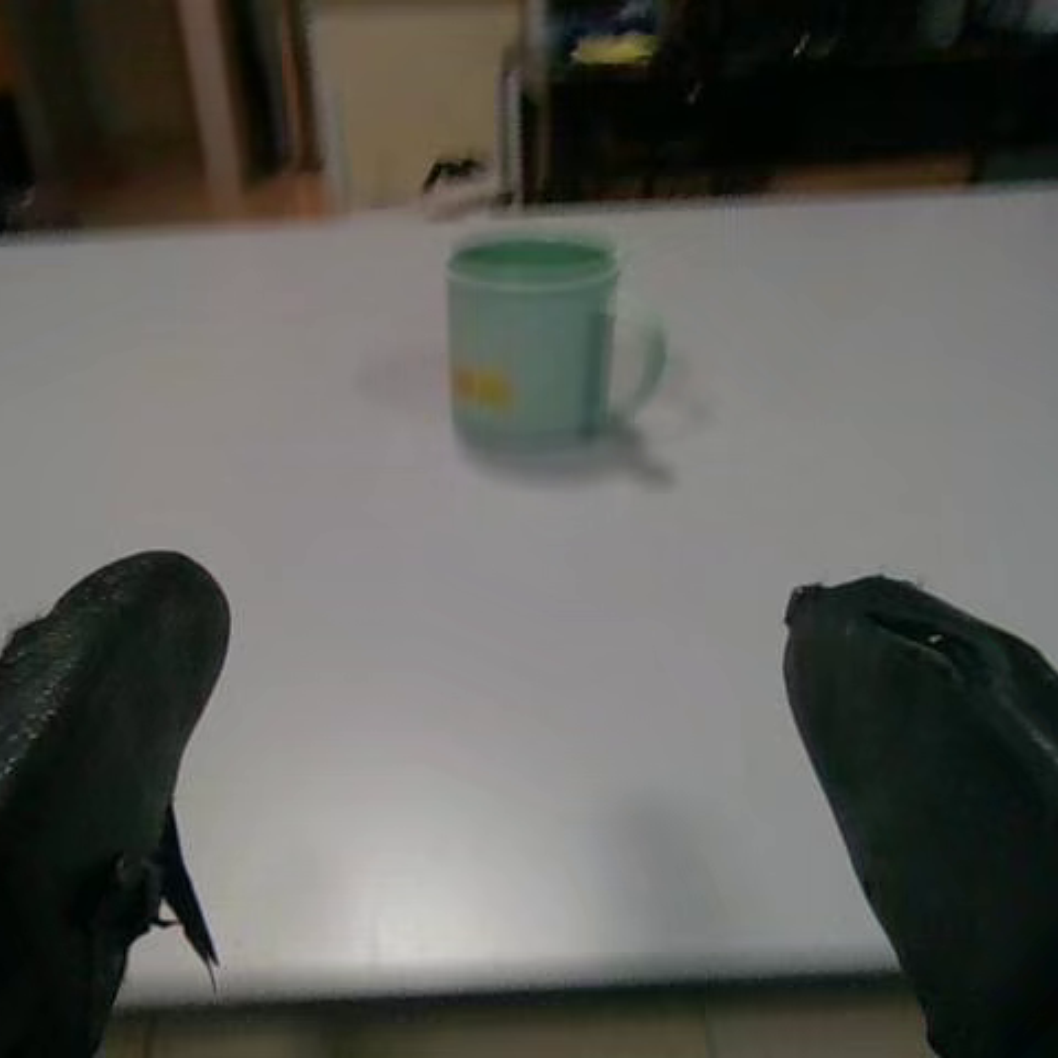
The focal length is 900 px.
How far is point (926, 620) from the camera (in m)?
0.082
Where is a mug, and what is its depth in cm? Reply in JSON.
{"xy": [527, 296], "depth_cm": 36.5}
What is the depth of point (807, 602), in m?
0.099
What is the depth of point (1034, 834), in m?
0.064
